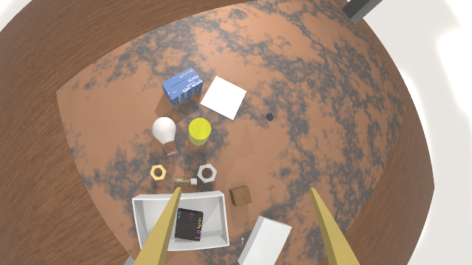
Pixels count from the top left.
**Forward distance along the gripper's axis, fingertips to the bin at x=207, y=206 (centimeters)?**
15 cm

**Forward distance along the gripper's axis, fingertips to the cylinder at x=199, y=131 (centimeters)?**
20 cm

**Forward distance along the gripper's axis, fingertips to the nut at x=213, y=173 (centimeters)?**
20 cm

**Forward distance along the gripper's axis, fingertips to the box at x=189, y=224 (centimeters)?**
10 cm

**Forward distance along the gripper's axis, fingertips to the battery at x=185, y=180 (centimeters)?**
18 cm

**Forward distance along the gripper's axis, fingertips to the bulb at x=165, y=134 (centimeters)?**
21 cm

